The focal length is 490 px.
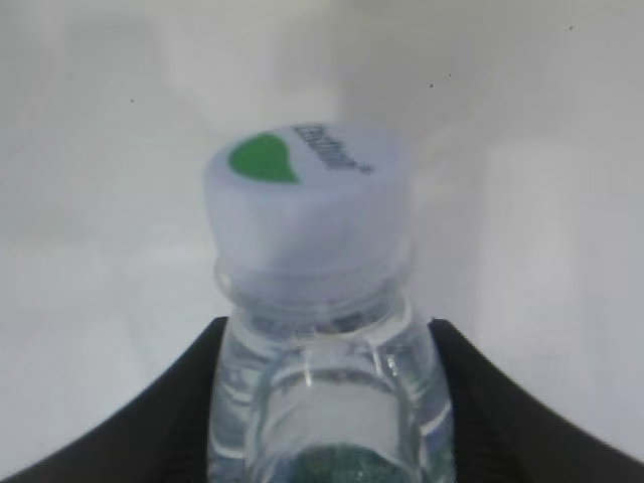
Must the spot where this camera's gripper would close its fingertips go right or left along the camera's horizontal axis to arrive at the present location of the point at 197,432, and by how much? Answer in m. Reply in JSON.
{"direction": "left", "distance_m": 0.023}

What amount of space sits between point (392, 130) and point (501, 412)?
159mm

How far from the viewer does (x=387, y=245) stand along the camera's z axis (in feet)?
0.755

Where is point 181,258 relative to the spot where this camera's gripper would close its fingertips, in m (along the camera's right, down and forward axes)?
(-0.066, -0.017, 0.104)

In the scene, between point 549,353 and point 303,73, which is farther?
point 549,353

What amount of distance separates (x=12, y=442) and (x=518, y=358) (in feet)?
0.786

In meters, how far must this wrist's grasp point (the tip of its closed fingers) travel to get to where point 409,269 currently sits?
0.116

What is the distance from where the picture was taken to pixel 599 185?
0.228 metres

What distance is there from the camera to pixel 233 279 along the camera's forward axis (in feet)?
0.743

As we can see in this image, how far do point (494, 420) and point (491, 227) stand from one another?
0.162 metres

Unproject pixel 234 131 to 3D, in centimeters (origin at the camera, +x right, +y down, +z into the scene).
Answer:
(-3.8, -4.1, 21.7)

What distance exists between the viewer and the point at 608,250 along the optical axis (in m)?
0.232

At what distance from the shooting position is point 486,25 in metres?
0.216

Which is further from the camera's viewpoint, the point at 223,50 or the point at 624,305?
the point at 624,305

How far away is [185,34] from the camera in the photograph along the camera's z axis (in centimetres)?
21.1

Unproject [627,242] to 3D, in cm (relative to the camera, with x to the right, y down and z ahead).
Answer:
(14.1, 0.8, 23.2)

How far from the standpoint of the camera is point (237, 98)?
0.707 feet

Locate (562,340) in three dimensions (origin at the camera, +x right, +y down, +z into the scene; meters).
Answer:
(0.114, 0.055, 0.236)

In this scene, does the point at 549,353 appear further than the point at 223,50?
Yes

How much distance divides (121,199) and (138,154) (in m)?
0.022

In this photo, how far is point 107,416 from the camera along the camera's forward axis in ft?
0.761

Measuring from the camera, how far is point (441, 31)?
0.216 m

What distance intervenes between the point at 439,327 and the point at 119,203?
0.161m

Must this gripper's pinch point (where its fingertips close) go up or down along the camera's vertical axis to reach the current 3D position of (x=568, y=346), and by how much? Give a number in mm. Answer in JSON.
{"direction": "down", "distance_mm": 26}

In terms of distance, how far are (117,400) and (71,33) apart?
163mm
